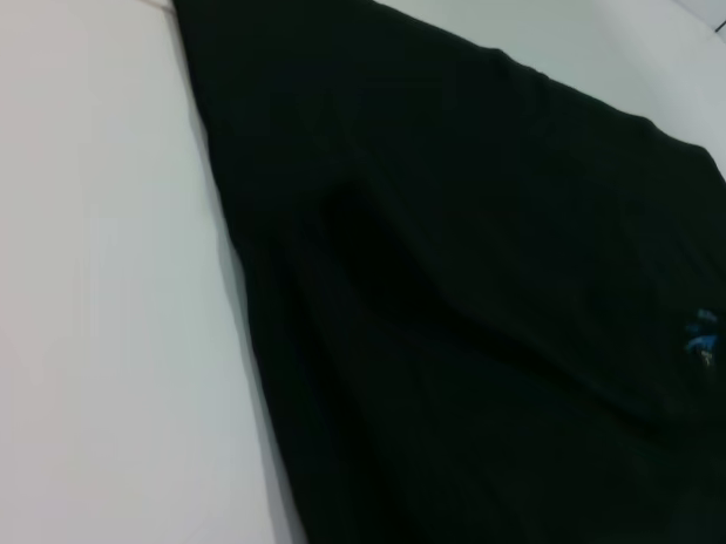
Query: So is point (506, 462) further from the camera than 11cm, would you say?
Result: yes
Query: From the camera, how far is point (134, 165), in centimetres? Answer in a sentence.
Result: Point (134, 165) lies at roughly 24.7cm from the camera.
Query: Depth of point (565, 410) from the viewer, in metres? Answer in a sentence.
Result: The estimated depth of point (565, 410) from the camera is 0.297m.
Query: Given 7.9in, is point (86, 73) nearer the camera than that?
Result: no
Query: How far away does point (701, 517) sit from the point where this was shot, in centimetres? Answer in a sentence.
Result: Point (701, 517) sits 30.8cm from the camera.
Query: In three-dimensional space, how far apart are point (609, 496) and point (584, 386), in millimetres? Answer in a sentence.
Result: In the real scene, point (609, 496) and point (584, 386) are separated by 51mm, point to point.
